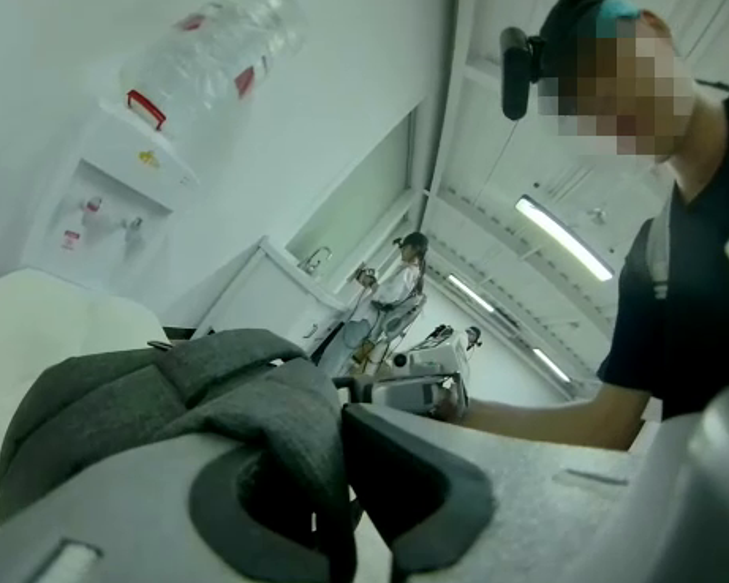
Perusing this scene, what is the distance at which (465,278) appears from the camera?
4.485 meters

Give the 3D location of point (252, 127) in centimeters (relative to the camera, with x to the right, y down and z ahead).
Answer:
(-42.1, -64.7, 76.0)

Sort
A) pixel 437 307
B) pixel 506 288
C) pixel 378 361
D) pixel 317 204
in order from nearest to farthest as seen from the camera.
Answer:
pixel 317 204 < pixel 378 361 < pixel 506 288 < pixel 437 307

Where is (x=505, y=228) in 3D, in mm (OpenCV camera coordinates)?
(1905, -845, 2987)

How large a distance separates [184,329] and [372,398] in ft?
4.548

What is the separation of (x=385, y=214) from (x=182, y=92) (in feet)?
9.807

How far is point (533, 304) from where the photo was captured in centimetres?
380.6

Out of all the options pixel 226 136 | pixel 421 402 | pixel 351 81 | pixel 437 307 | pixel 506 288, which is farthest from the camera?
pixel 437 307

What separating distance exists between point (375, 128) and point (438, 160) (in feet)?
4.581

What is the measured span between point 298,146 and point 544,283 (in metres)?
3.680

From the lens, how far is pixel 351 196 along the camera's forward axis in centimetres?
215.1

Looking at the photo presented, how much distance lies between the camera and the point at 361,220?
8.777ft

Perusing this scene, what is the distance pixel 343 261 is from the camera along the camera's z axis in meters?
3.072

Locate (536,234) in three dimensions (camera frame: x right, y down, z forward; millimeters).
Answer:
(2124, -692, 2617)

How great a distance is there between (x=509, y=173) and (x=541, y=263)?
4.441 feet

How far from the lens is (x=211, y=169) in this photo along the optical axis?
0.734m

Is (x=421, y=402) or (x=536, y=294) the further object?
(x=536, y=294)

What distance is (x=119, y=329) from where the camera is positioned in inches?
13.64

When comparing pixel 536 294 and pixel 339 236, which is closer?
pixel 339 236

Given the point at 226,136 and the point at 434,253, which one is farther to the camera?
the point at 434,253

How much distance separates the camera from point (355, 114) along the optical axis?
118.1cm

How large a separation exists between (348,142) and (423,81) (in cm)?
87.5

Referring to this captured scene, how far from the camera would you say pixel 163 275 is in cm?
82.1
